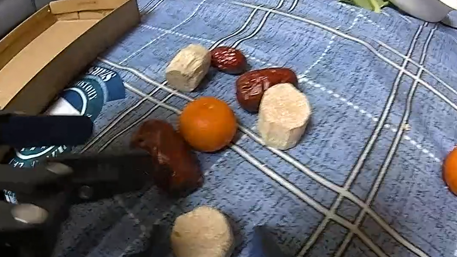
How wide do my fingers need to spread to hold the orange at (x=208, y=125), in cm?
around 3.3 cm
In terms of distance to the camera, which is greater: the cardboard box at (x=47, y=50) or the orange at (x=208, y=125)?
the cardboard box
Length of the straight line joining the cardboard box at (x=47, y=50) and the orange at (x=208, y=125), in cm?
around 28.7 cm
